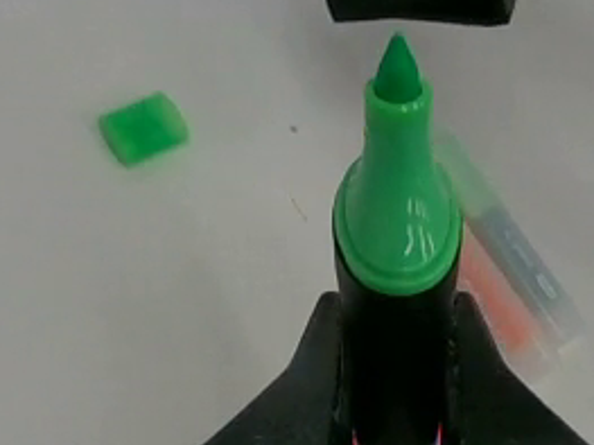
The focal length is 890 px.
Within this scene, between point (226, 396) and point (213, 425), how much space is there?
13 millimetres

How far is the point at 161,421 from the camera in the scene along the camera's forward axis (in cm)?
34.4

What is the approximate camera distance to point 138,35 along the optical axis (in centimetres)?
43.6

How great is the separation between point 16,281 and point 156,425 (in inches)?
3.09

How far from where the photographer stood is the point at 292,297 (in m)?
0.385

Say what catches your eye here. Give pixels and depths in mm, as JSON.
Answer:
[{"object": "green-tipped pen", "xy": [398, 227], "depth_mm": 110}]

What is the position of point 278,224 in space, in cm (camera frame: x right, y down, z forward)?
(-0.7, 0.1, 40.2)

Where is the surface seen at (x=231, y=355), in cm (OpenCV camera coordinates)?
(-2.5, 5.3, 36.4)

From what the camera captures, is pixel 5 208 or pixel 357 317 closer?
pixel 357 317

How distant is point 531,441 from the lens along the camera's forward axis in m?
0.084

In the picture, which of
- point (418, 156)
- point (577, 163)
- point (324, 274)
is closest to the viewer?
point (418, 156)

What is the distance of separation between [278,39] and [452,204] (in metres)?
0.359

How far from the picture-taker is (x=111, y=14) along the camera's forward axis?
438 mm

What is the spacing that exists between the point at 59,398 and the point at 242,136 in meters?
0.147

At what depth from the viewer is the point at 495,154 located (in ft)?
1.513

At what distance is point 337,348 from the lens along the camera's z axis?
0.386 feet

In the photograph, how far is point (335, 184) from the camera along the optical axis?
1.383ft

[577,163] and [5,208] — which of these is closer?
[5,208]
